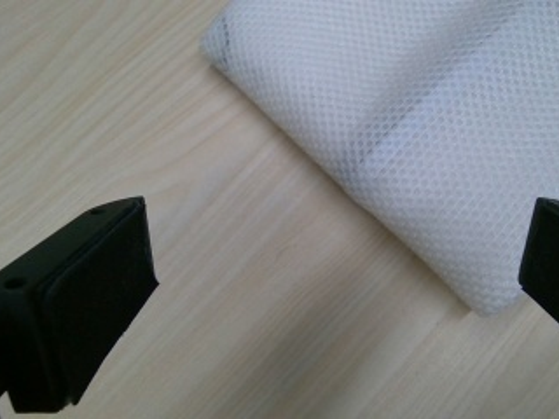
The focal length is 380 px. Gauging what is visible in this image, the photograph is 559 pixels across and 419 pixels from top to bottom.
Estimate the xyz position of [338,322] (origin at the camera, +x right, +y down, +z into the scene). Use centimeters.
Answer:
(2.7, 5.1, 17.0)

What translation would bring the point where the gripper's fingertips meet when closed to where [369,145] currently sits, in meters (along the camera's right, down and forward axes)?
(0.021, -0.030, 0.054)

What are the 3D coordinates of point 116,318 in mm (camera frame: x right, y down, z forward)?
(-32, 22, 78)

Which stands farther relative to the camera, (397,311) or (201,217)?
(201,217)

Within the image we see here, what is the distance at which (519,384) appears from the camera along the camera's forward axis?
155 millimetres

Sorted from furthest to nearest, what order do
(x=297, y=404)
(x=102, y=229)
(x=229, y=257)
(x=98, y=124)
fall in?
(x=98, y=124), (x=229, y=257), (x=297, y=404), (x=102, y=229)

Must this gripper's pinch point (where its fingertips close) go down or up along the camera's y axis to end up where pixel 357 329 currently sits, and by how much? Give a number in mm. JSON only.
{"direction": "down", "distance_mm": 52}

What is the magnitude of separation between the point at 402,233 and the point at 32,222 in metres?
0.178

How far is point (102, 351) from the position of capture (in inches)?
2.89

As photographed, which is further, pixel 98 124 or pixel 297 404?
pixel 98 124

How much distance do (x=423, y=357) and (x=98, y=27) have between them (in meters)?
0.250

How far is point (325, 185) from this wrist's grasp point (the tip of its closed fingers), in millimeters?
81

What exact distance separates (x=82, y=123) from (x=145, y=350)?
0.405 ft

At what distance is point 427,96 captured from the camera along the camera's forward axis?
0.534ft

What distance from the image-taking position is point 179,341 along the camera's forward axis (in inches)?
6.82

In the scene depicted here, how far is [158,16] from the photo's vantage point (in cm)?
22.8

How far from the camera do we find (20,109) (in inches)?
8.48

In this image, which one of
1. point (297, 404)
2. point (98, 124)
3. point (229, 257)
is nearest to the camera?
point (297, 404)

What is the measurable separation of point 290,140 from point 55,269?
149 mm

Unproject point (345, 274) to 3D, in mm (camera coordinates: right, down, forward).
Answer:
(31, 31, 176)

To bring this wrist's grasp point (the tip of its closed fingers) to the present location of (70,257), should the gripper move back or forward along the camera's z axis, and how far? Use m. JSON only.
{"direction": "back", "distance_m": 0.042}

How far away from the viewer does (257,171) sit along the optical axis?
0.195 meters

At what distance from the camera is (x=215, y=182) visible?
0.639 feet

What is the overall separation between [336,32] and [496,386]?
177mm

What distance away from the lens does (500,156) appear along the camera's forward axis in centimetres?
15.3

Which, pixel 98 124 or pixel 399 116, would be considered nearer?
pixel 399 116

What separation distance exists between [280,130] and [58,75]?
12.9 cm
